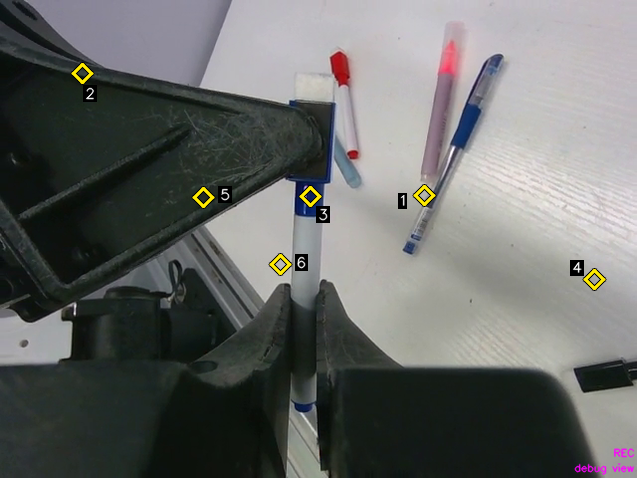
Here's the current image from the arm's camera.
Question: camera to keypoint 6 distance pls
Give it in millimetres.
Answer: around 405 mm

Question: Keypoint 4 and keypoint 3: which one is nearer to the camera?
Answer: keypoint 3

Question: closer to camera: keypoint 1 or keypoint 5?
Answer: keypoint 5

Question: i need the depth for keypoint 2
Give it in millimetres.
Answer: around 104 mm

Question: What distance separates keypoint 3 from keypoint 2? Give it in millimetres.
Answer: around 70 mm

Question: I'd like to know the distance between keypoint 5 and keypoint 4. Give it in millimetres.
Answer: around 213 mm

